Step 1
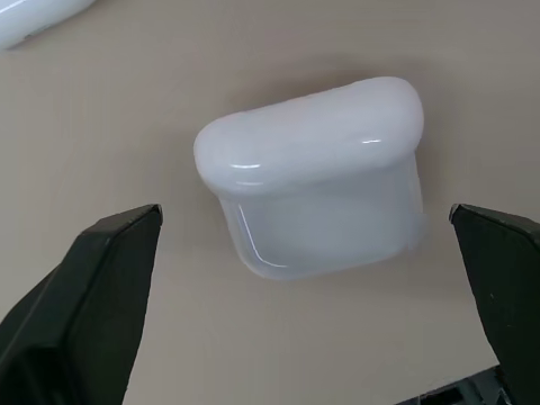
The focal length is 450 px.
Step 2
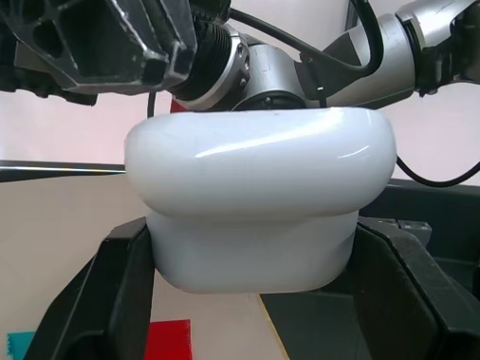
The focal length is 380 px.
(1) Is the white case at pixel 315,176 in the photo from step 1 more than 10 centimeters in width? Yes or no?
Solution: No.
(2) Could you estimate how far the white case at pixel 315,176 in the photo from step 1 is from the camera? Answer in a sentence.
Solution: Judging by eye, the white case at pixel 315,176 in the photo from step 1 is 9.6 centimeters from the camera.
